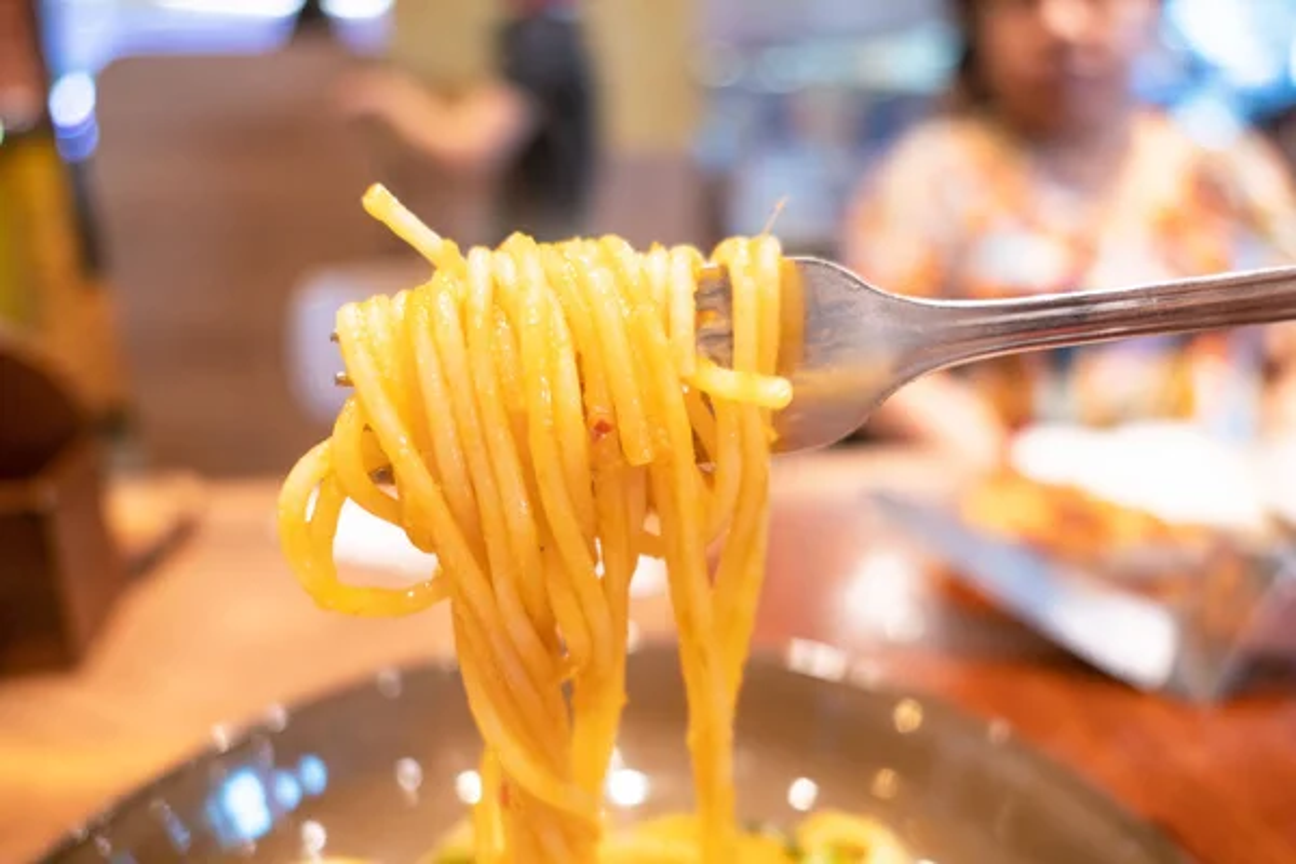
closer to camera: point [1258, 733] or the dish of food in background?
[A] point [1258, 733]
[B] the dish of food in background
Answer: A
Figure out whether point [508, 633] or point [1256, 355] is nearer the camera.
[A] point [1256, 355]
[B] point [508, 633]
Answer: B
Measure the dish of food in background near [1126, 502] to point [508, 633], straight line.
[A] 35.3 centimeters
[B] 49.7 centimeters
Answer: B
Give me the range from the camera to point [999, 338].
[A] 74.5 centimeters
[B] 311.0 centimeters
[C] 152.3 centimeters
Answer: A
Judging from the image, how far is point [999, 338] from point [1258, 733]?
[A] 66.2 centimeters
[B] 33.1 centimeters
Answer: B
